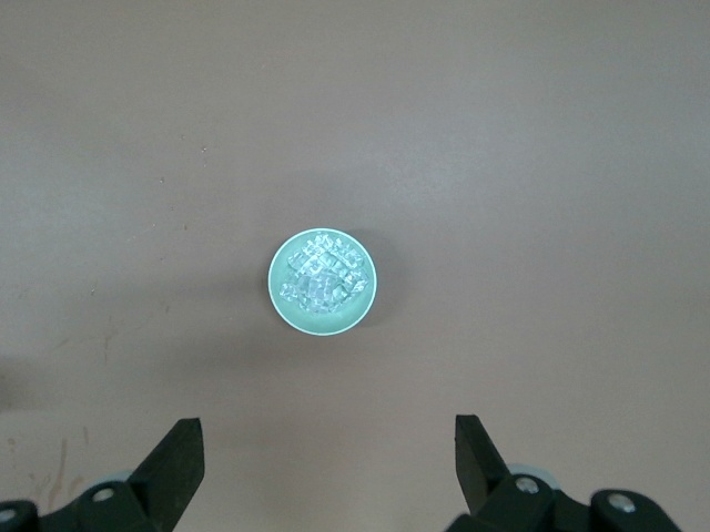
Which side of the fingers is the green bowl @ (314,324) on, and how far over (mm)? A rough figure will do. Answer in JSON. Positive means right.
Answer:
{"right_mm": -41}
Still short of the green bowl after the jaws advance 800 mm straight ahead? Answer in JSON.
Answer:
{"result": false}
